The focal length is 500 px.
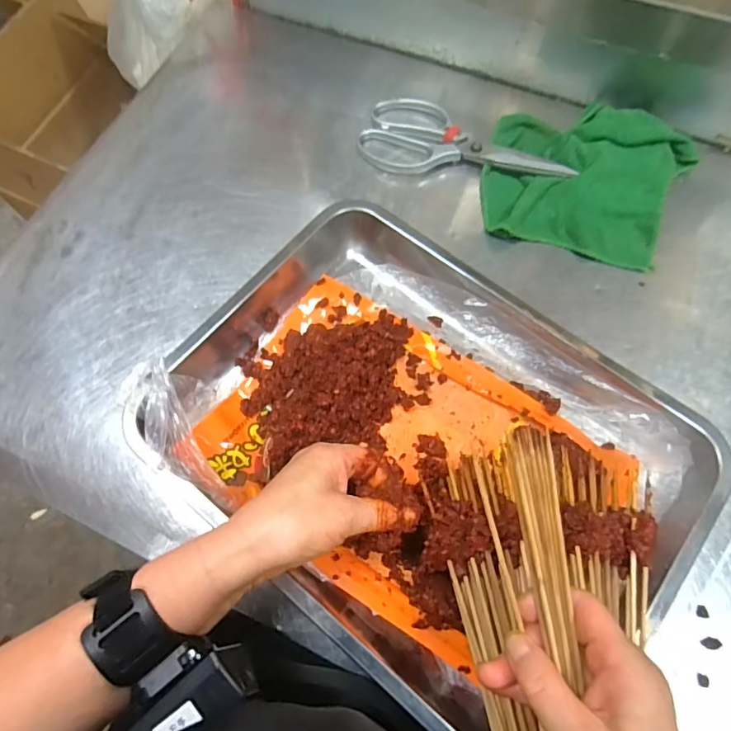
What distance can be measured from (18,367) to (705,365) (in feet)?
2.01

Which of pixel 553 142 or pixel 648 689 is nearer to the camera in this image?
pixel 648 689

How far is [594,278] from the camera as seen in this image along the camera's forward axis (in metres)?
0.48

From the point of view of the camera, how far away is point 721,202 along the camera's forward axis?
0.49 meters

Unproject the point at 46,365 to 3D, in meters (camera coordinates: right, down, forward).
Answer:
(-0.286, 0.000, 0.444)

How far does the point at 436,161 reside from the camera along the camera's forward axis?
20.29 inches

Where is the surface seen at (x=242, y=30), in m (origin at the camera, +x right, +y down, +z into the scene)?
(-0.164, -0.448, 0.663)

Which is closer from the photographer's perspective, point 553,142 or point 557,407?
point 557,407

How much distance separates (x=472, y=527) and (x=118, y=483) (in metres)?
0.29

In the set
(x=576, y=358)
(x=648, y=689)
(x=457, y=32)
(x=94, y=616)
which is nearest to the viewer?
(x=648, y=689)

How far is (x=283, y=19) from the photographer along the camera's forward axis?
618 mm

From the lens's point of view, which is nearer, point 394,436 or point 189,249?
point 394,436

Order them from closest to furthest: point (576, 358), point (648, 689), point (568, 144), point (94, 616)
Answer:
point (648, 689) → point (94, 616) → point (576, 358) → point (568, 144)

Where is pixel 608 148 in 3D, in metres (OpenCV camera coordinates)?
(0.244, -0.217, 0.497)

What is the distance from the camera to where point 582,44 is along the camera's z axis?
510mm

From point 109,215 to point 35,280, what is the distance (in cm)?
9.5

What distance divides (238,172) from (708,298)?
0.48 m

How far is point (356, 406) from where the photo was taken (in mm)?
410

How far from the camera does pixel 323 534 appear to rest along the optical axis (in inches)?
11.17

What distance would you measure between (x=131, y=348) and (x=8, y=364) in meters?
0.11

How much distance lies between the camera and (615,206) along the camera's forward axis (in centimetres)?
47.3

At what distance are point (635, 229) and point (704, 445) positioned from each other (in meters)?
0.21

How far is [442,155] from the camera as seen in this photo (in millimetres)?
511
